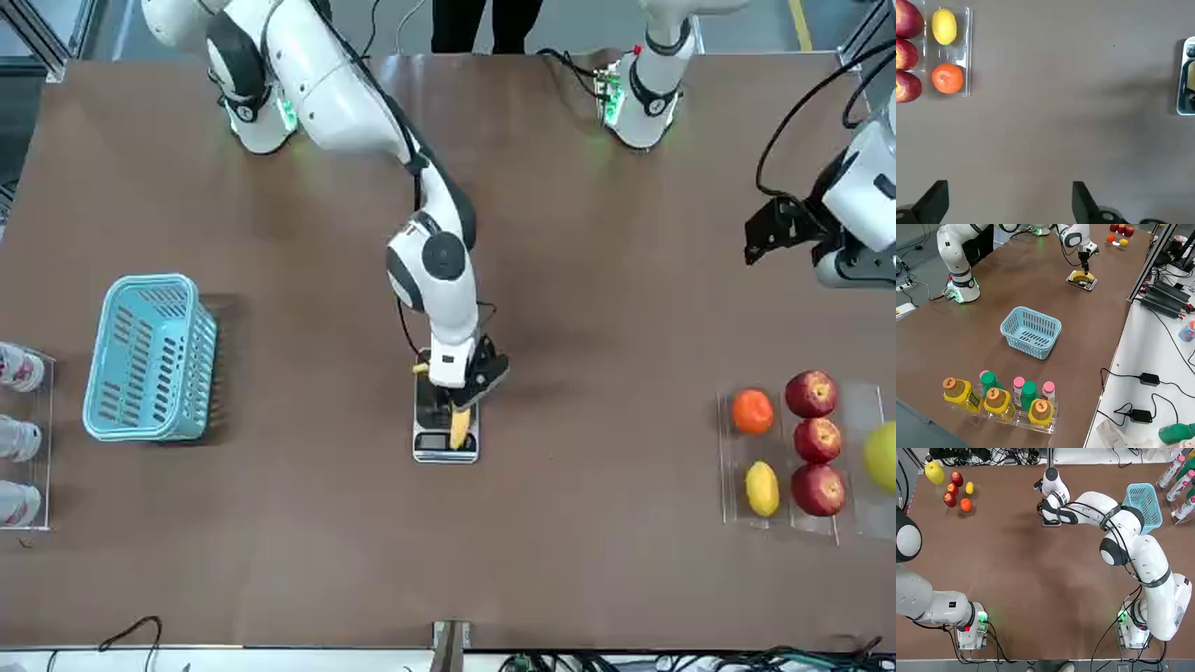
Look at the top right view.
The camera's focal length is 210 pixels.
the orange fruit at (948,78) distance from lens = 508 millimetres
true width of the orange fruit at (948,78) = 75 millimetres
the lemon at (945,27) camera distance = 485 millimetres
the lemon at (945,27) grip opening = 56 millimetres
